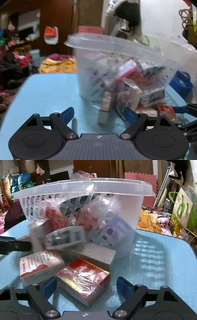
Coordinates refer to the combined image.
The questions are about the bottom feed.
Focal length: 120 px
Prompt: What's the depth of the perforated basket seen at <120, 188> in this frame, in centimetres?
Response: 12 cm

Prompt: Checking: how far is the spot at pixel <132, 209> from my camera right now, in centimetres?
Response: 16 cm

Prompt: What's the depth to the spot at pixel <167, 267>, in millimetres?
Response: 180 mm

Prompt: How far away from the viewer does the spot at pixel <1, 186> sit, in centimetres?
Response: 232 cm

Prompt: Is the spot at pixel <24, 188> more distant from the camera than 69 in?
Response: yes

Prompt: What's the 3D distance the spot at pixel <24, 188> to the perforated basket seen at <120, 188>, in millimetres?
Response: 3199 mm

